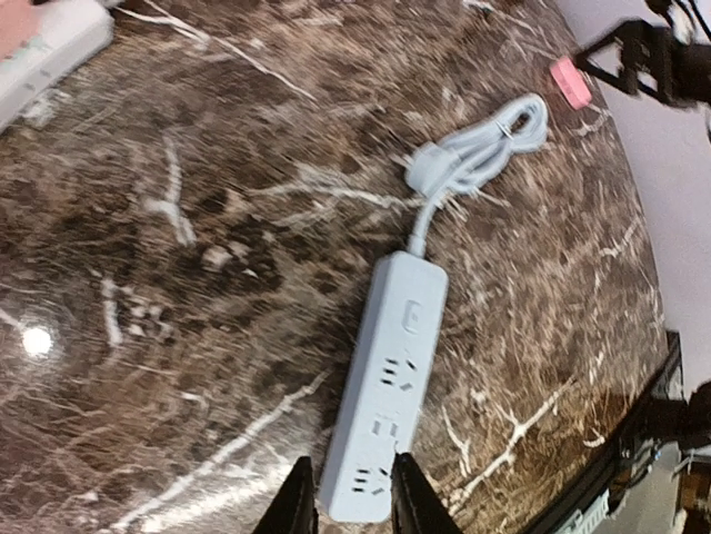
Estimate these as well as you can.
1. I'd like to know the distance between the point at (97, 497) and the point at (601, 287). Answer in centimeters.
Approximately 51.3 centimeters.
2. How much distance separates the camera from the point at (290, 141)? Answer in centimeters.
It's 24.4 centimeters away.
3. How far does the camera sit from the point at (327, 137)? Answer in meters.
Its depth is about 0.255 meters.
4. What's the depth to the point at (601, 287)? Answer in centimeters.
Close to 38.2 centimeters.
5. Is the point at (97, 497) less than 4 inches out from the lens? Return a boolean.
False
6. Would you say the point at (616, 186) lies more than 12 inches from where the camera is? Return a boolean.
True
